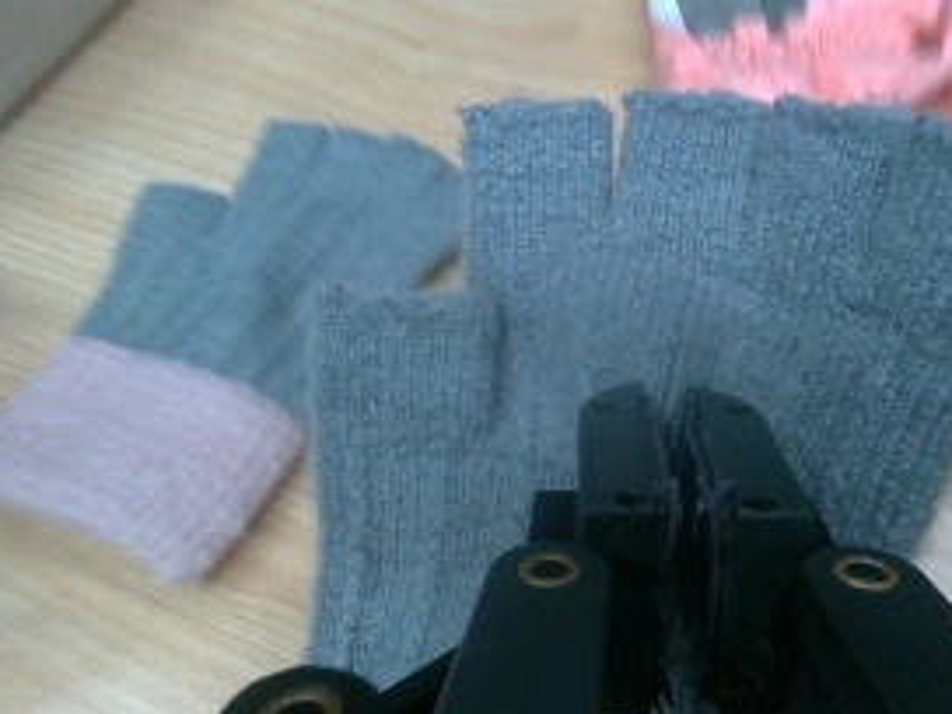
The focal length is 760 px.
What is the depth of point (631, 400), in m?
0.10
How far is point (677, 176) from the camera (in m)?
0.11
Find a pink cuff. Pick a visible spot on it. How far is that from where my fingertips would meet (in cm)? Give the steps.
Where the fingertips would meet: at (646, 463), depth: about 11.2 cm
Pink cuff: at (131, 446), depth: about 19.6 cm
Forward = object depth - fingertip depth = 19.6 - 11.2 = 8.4 cm
Right of the fingertips: about -12.7 cm
Down from the fingertips: about 0.1 cm
Total distance = sqrt(forward^2 + right^2 + down^2) = sqrt(8.4^2 + (-12.7)^2 + 0.1^2) = 15.2 cm
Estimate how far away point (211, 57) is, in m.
0.30
